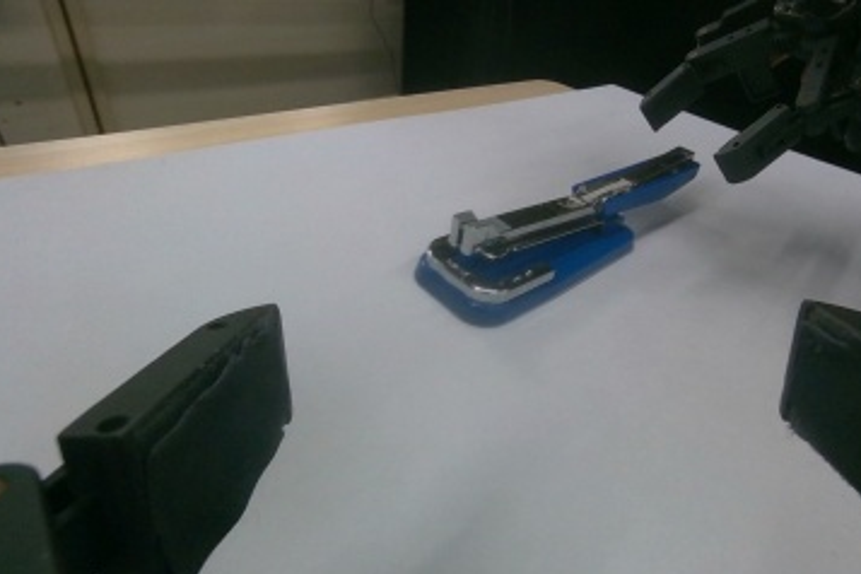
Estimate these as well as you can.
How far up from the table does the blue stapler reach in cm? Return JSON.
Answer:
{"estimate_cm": 3.7}
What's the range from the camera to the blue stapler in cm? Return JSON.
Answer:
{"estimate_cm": 24.7}
